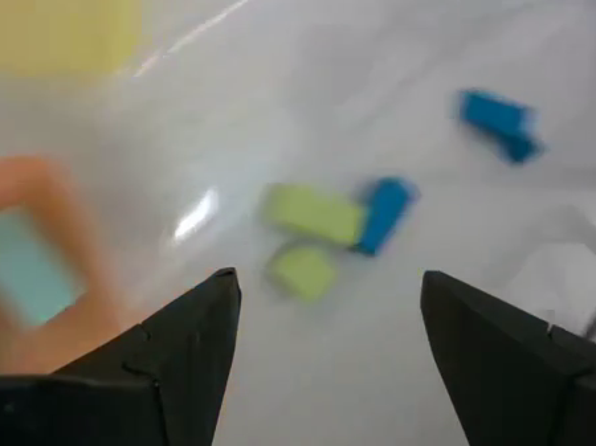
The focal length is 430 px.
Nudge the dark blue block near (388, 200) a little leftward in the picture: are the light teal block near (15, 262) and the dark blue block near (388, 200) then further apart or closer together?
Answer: closer together
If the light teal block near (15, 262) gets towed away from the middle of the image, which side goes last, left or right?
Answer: right
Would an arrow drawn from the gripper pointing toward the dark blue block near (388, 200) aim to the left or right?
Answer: right
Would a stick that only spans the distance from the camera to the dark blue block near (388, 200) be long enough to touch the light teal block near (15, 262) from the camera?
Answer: yes
